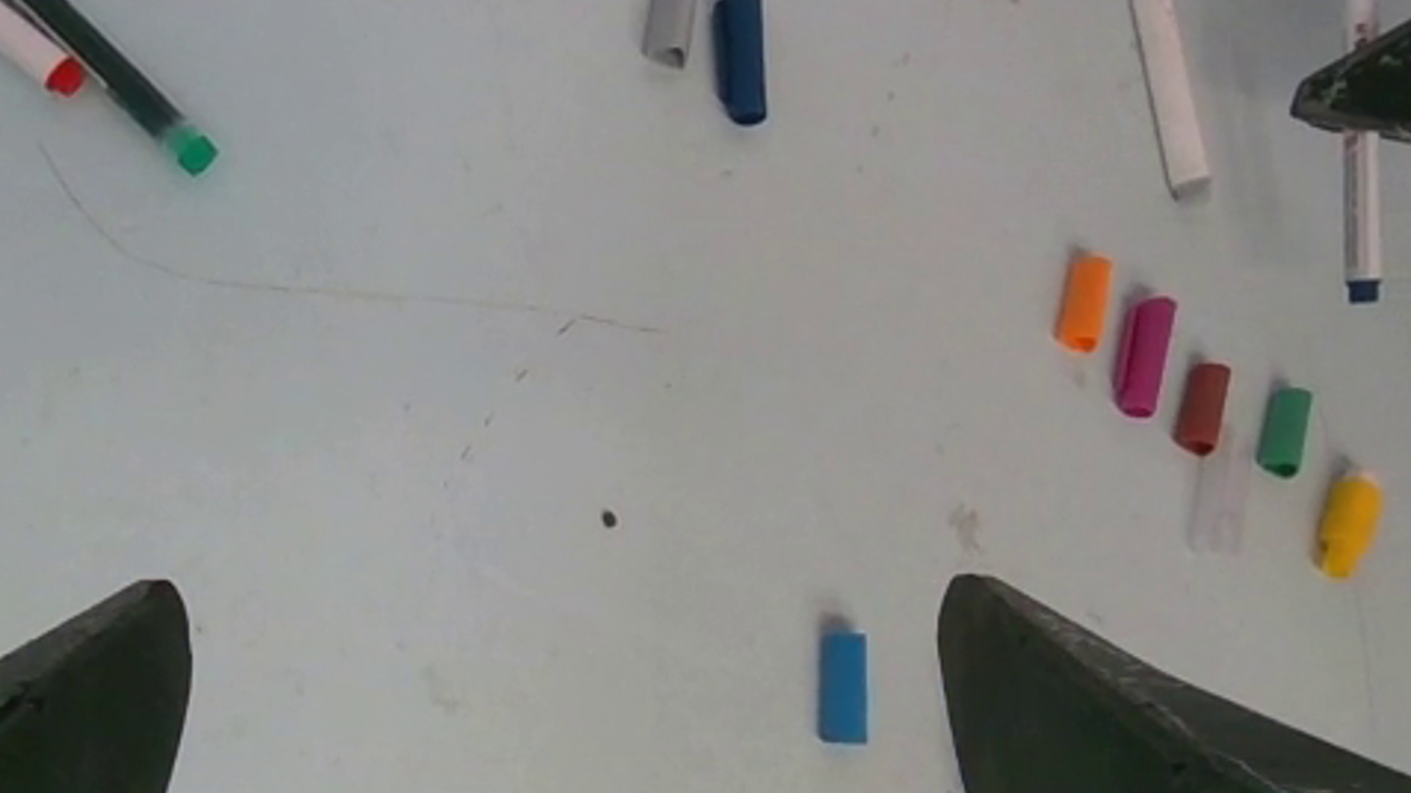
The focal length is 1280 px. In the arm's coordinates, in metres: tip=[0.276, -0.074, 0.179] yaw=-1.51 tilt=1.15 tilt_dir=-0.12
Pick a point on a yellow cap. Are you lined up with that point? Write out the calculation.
Yellow cap: at (1347, 528)
Going straight down, the gripper lands at: (313, 687)
Error right in the image ≈ 0.348 m
Error up in the image ≈ 0.058 m
Image right, in the arm's axes = (cos(yaw), sin(yaw)) = (cos(-1.51), sin(-1.51)) = (0.061, -0.998)
Image up, in the arm's axes = (-sin(yaw), cos(yaw)) = (0.998, 0.061)
Move = error right × image right + error up × image up = 0.348 × (0.061, -0.998) + 0.058 × (0.998, 0.061) = (0.079, -0.344) m
Target = tip + move = (0.276, -0.074) + (0.079, -0.344) = (0.355, -0.418) m
Distance to move = √(0.079² + (-0.344)²) = 0.353 m
Lined up (within 0.02 m)? 0.353 ≥ 0.02, so no
